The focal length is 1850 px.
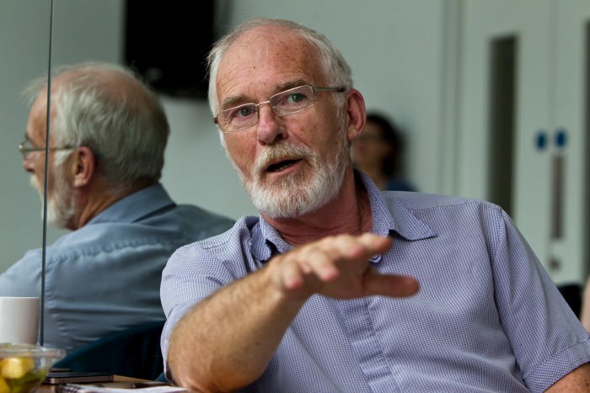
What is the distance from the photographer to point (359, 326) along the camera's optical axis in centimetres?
353

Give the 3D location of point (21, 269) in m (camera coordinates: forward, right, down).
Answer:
(4.39, -0.65, 0.17)

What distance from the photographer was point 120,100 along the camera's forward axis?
5.35 meters

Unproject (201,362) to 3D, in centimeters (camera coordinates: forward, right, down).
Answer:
(287, -15, 26)

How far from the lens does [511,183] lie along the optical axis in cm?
998

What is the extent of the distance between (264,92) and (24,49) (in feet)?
2.06

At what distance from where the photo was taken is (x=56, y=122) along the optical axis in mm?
5199

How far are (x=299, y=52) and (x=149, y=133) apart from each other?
1445 millimetres

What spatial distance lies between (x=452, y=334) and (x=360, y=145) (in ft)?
23.5

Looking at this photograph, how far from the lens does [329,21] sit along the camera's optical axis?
1142cm

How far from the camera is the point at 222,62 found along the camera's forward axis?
4113mm

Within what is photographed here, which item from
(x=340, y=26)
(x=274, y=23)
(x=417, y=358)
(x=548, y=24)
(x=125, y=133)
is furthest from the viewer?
(x=340, y=26)

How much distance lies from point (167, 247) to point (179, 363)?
210cm

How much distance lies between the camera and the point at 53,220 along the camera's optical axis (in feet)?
16.6

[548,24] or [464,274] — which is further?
[548,24]

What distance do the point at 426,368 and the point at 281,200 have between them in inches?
20.4

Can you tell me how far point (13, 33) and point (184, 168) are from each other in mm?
8659

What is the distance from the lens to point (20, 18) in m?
4.07

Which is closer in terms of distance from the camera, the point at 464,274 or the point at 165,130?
the point at 464,274

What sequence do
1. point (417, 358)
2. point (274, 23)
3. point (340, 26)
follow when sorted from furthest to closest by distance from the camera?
point (340, 26)
point (274, 23)
point (417, 358)

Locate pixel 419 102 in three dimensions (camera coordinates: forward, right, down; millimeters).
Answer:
(10406, 698, -530)

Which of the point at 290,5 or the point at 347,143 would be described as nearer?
the point at 347,143

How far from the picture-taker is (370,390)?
3.45 m
